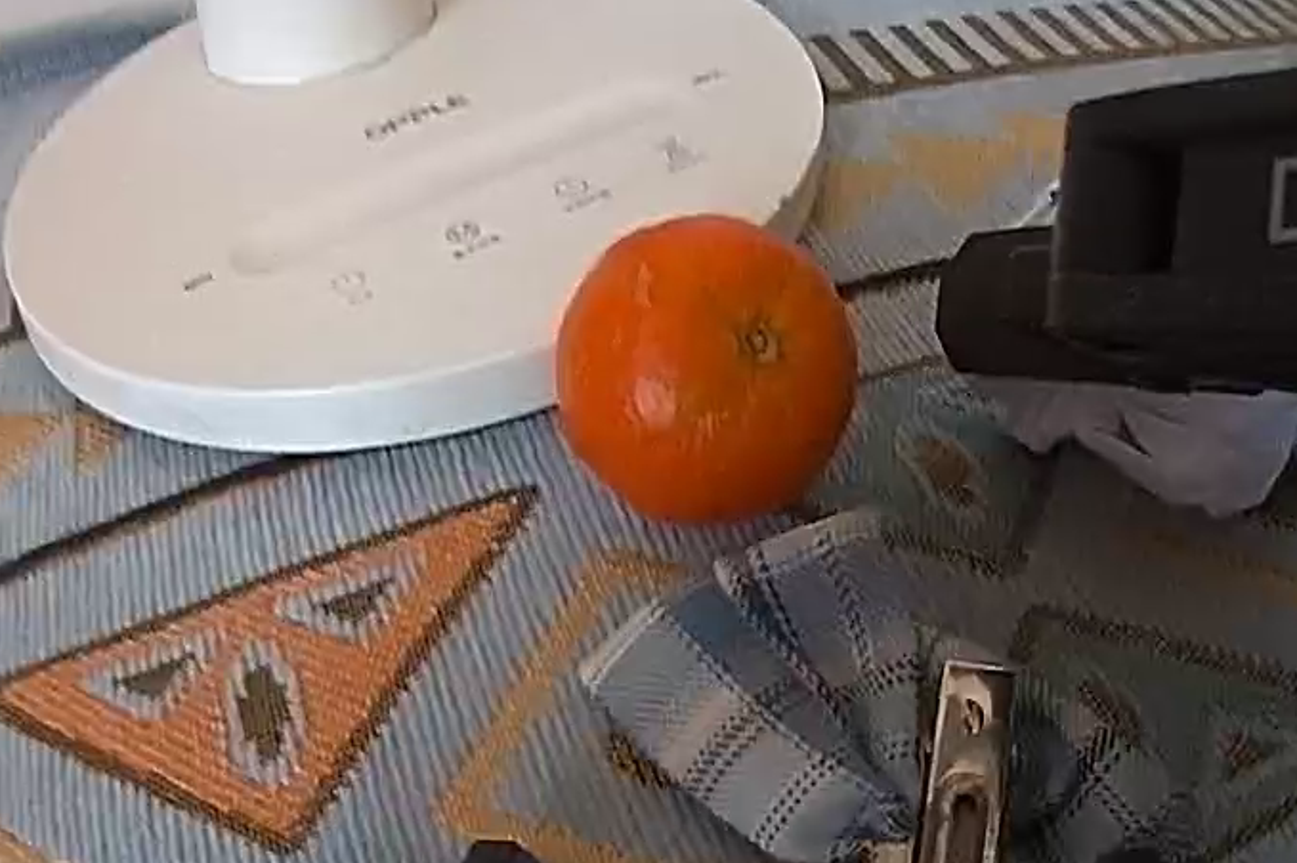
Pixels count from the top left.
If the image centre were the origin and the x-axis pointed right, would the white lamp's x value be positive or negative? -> negative
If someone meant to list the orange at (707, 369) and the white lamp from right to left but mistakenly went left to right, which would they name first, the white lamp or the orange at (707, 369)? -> the white lamp
